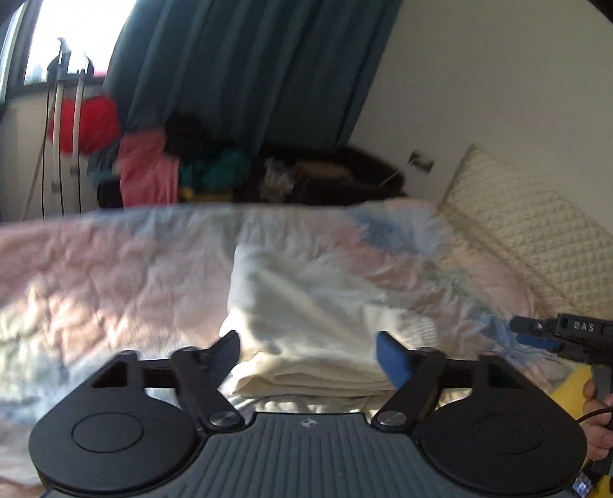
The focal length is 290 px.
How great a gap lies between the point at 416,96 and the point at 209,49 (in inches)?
46.71

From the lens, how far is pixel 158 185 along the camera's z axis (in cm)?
108.7

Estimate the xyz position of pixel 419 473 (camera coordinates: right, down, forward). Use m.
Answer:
(0.022, 0.041, 0.044)

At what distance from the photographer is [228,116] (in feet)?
4.668

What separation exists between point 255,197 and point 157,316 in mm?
928

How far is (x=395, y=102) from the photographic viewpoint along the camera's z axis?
1462 mm

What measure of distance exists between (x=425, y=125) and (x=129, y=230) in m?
1.490

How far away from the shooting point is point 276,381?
0.403 meters

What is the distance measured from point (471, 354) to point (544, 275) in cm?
79.3

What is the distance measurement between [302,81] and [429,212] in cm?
113.7

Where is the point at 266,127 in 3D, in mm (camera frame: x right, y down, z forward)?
(-256, -849, 1546)

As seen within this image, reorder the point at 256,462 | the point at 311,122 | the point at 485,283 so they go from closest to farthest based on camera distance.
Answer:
the point at 256,462, the point at 485,283, the point at 311,122

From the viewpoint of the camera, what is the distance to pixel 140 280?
1.569ft

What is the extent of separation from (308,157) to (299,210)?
106.1 centimetres

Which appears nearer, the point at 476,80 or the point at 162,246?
the point at 162,246

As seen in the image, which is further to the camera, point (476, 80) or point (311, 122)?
point (311, 122)

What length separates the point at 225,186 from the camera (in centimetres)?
117.3

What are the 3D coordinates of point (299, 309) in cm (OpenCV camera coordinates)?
(-1.7, 6.8, 48.8)

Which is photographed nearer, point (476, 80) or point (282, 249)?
point (282, 249)

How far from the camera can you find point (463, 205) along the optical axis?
1.245 m

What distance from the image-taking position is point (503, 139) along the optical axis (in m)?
1.044

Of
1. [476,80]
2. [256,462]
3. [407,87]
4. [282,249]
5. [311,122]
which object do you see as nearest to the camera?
[256,462]

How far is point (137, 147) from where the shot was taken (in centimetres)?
111.8
